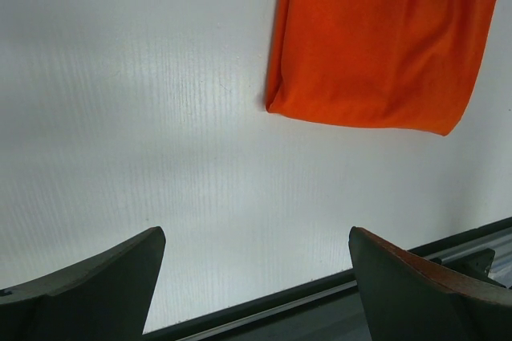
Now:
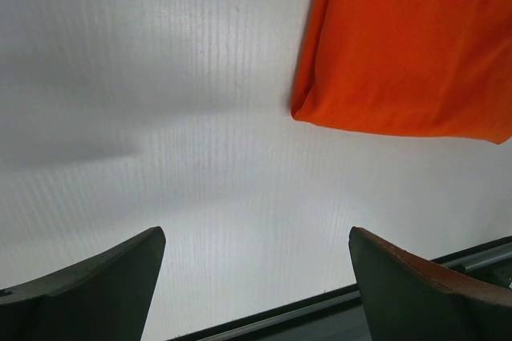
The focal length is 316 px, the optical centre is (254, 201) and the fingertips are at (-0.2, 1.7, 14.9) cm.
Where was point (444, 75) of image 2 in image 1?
[386, 75]
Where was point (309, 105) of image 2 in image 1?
[279, 99]
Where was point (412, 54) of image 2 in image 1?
[358, 59]
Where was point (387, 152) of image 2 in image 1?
[349, 144]
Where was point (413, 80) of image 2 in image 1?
[361, 79]
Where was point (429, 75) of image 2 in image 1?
[374, 75]
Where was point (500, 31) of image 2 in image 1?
[426, 41]
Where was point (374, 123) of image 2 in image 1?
[333, 115]
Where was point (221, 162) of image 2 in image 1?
[210, 152]
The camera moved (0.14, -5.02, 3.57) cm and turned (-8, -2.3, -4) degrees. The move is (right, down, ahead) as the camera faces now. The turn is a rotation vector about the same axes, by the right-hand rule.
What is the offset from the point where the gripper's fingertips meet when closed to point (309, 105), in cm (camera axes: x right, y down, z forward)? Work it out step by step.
Match in image 1: (279, 99)
Lens distortion: small
Without the rotation = (279, 99) rotated by (8, 2.3, 4) degrees = (303, 50)
Disparity in y = 50 - 105 = -55 px
Pixels from centre = 50 - 201 = -151 px
Depth = (focal length * move down - pixels from centre * move ahead) / disparity = (316 * (-5.02) - (-151) * 3.57) / (-55) = (-1586.32 - (-539.07)) / (-55) = -1047.25 / (-55) = 19.0 cm
Right of the camera = (x - centre x) * depth / focal length = (309 - 254) * 19.0 / 316 = 3.3 cm
Down from the camera = (y - centre y) * depth / focal length = (105 - 201) * 19.0 / 316 = -5.8 cm
Offset = (right, down, depth) - fingertips = (3.3, -5.8, 19.0) - (-0.2, 1.7, 14.9) = (3.5, -7.5, 4.1) cm
Between the fingers? no
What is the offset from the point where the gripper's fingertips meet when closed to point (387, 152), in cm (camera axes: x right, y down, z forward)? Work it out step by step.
Match in image 1: (349, 144)
Lens distortion: small
Without the rotation = (349, 144) rotated by (8, 2.3, 4) degrees = (372, 104)
Disparity in y = 104 - 152 = -48 px
Pixels from centre = 104 - 201 = -97 px
Depth = (focal length * move down - pixels from centre * move ahead) / disparity = (316 * (-5.02) - (-97) * 3.57) / (-48) = (-1586.32 - (-346.29)) / (-48) = -1240.03 / (-48) = 25.8 cm
Right of the camera ≈ 11.0 cm
Down from the camera ≈ -4.1 cm
Offset = (right, down, depth) - fingertips = (11.0, -4.1, 25.8) - (-0.2, 1.7, 14.9) = (11.2, -5.8, 10.9) cm
Between the fingers? no
